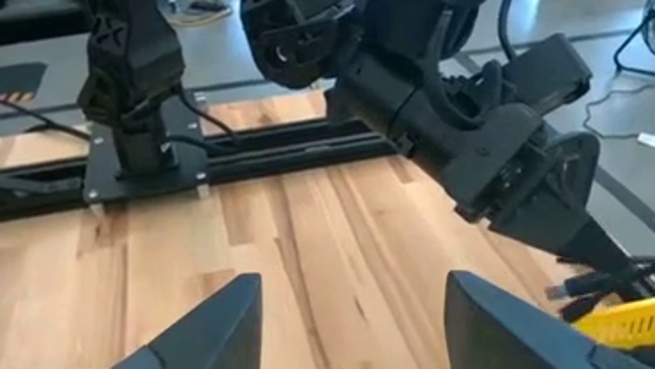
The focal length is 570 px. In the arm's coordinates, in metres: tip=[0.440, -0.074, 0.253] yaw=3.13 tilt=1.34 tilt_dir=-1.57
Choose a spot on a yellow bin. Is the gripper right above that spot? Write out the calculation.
Yellow bin: pixel (652, 320)
Going straight down, the gripper lands: below the picture
Error right in the picture: about 0.209 m
Error up in the picture: about 0.185 m
Picture right, in the arm's axes = (cos(yaw), sin(yaw)) = (cos(3.13), sin(3.13)) = (-1.000, 0.012)
Picture up, in the arm's axes = (-sin(yaw), cos(yaw)) = (-0.012, -1.000)
Move = error right * picture right + error up * picture up = 0.209 * (-1.000, 0.012) + 0.185 * (-0.012, -1.000) = (-0.211, -0.182) m
New position = tip + move = (0.440, -0.074) + (-0.211, -0.182) = (0.229, -0.256) m
Distance to move = sqrt((-0.211)^2 + (-0.182)^2) = 0.279 m
Lined up (within 0.02 m)? 0.279 >= 0.02, so no
